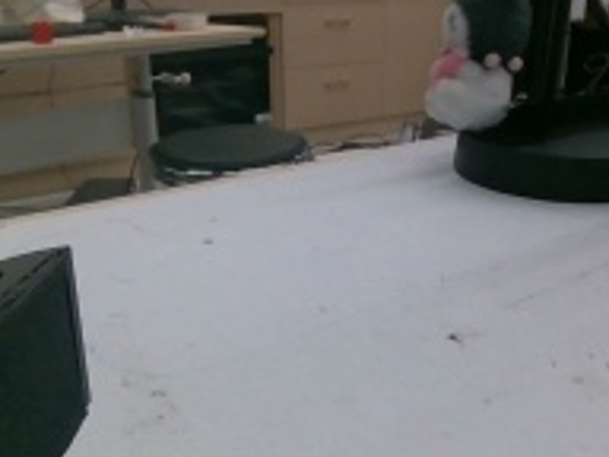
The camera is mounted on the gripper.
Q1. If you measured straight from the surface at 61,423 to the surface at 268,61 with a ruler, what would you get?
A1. 293.0 cm

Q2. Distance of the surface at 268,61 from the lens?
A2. 292.2 cm

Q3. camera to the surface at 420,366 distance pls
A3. 25.3 cm

